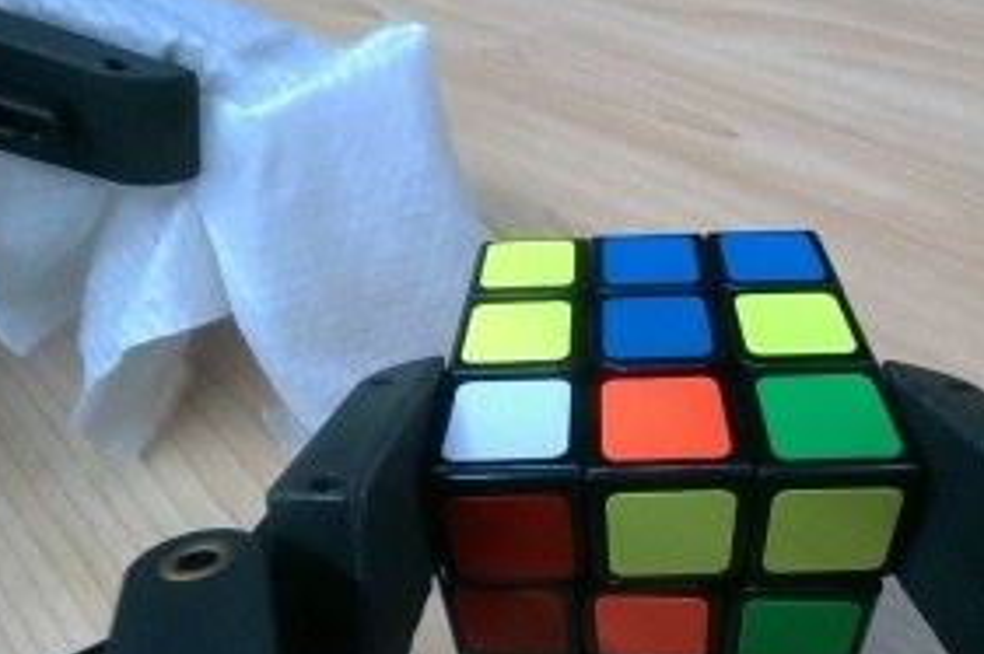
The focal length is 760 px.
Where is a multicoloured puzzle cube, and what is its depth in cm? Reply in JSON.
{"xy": [674, 473], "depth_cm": 7.4}
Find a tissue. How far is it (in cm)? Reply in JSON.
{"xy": [313, 239], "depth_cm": 14.6}
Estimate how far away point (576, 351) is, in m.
0.089
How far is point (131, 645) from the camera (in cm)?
5.4
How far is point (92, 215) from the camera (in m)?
0.149
